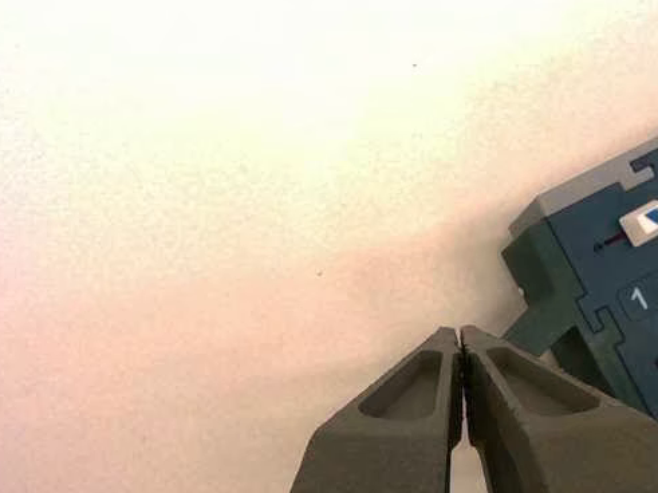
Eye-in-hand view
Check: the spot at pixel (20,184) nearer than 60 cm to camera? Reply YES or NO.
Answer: YES
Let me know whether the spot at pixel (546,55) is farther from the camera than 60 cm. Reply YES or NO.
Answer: NO
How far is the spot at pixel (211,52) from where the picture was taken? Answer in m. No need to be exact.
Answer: about 0.38 m
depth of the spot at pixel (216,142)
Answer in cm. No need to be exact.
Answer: about 37 cm
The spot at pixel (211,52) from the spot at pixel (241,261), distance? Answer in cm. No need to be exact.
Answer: about 13 cm
